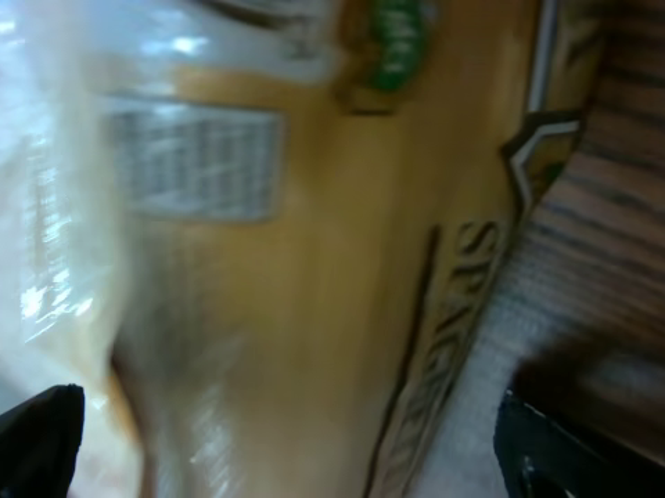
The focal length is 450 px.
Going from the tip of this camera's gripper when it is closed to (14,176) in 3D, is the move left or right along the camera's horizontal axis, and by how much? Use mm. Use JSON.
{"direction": "left", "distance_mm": 85}

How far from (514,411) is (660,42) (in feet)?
0.22

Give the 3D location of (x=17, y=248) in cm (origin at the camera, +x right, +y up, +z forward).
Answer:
(-9.6, 0.0, 12.7)

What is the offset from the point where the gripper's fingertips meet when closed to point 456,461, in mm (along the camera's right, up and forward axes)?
(41, -20, 23)

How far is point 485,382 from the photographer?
0.347ft

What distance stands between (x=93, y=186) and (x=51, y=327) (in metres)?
0.05

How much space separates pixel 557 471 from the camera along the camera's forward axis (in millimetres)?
78

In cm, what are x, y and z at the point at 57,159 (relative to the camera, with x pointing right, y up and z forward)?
(-7.7, 2.5, 11.8)

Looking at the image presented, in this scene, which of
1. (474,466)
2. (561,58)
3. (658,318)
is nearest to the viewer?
(561,58)

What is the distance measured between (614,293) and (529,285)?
14 millimetres

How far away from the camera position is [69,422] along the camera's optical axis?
8.5 cm

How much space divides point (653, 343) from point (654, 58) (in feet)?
0.16

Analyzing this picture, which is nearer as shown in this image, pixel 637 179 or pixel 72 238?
pixel 637 179

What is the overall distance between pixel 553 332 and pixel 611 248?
0.02 meters

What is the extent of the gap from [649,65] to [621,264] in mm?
33

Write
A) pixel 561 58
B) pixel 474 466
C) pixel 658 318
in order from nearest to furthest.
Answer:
pixel 561 58, pixel 658 318, pixel 474 466

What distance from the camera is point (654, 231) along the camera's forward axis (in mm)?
81

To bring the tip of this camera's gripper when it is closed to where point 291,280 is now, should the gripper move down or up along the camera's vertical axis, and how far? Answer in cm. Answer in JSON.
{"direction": "up", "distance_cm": 3.1}

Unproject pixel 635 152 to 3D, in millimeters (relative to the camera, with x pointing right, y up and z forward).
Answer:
(49, 16, 78)

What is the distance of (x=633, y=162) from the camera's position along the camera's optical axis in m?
0.08

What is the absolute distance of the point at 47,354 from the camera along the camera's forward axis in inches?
5.07

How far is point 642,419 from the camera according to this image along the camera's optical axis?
93mm

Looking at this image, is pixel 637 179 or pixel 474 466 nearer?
pixel 637 179

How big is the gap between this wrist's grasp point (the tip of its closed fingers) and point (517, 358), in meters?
0.05

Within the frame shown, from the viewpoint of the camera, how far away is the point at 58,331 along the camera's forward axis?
4.92 inches

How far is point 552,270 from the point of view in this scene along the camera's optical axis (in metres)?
0.09
